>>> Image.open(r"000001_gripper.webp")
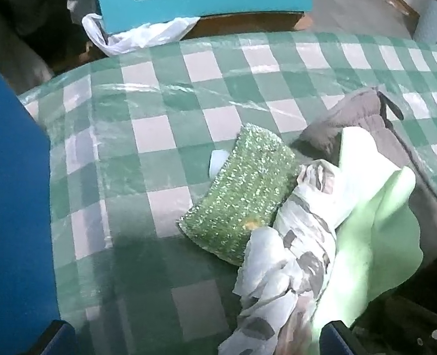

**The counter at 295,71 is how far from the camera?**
Approximately 11.2 inches.

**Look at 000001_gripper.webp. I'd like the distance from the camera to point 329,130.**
Approximately 8.2 inches.

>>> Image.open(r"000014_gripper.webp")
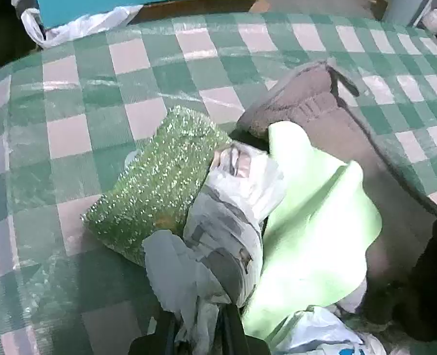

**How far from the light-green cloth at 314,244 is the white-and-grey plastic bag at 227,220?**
Approximately 1.8 inches.

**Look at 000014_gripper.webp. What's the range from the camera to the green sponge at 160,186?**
Approximately 6.5 inches.

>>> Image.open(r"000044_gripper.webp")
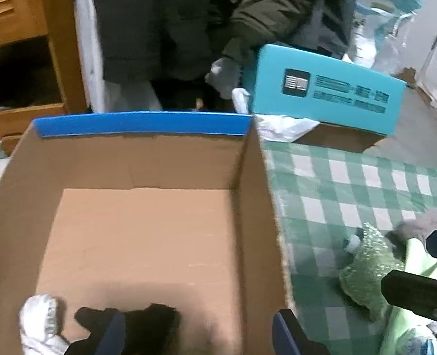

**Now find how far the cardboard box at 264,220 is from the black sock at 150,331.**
Approximately 5.0 inches.

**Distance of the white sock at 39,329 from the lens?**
Approximately 7.4 inches.

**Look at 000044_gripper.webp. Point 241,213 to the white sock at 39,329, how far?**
Approximately 9.1 inches.

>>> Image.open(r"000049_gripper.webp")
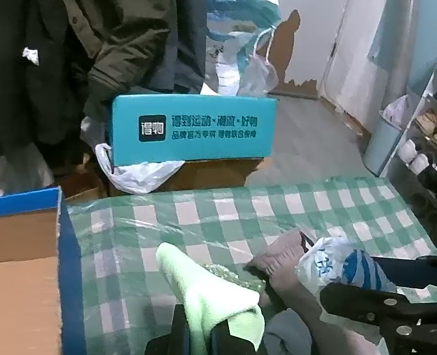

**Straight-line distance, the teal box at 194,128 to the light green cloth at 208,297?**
Approximately 19.4 inches.

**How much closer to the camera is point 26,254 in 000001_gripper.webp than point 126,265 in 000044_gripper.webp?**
5.3 inches.

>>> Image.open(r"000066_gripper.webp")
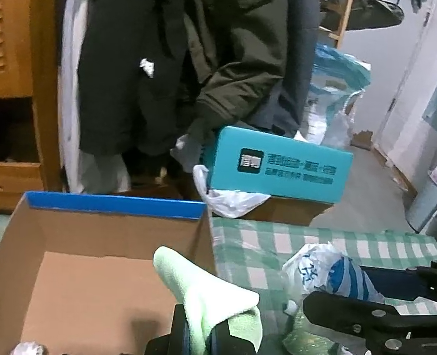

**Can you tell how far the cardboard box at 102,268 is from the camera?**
Approximately 14.3 inches.

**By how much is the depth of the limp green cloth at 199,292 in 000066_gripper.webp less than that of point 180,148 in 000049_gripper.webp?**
18.5 inches.

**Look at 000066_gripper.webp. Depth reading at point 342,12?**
Approximately 29.0 inches.

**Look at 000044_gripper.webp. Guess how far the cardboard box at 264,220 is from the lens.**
Approximately 8.9 inches.

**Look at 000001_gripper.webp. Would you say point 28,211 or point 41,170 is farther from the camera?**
Point 41,170.

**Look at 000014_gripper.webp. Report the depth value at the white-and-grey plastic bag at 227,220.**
Approximately 5.4 inches.

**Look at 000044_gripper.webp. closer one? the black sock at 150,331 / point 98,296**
The black sock at 150,331.

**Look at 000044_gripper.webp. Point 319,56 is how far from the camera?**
Approximately 19.7 inches.

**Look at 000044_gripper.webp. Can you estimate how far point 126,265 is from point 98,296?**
Approximately 1.7 inches.

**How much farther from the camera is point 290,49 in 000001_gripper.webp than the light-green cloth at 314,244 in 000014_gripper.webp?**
5.9 inches.

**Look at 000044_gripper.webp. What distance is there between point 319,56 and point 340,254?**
Approximately 14.6 inches.

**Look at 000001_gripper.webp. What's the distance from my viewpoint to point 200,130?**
Approximately 9.5 inches.

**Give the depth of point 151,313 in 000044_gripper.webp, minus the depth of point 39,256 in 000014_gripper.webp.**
2.8 inches.

